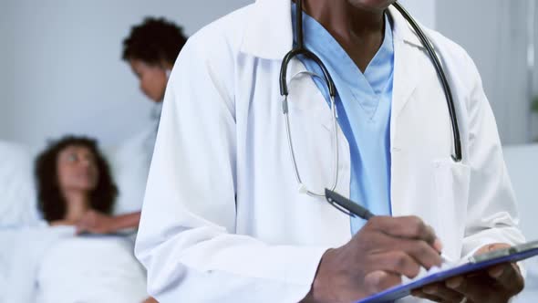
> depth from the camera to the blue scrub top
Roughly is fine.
2.1 meters.
